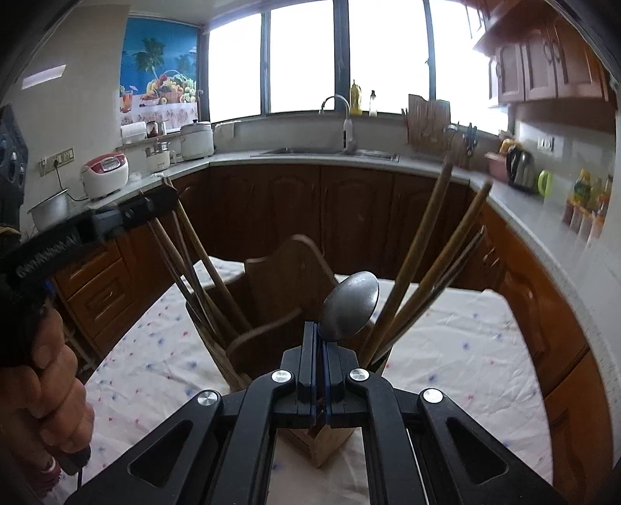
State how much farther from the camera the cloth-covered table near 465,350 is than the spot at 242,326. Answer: 73 millimetres
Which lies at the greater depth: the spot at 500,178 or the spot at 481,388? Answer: The spot at 500,178
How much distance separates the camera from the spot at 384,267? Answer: 1116 millimetres
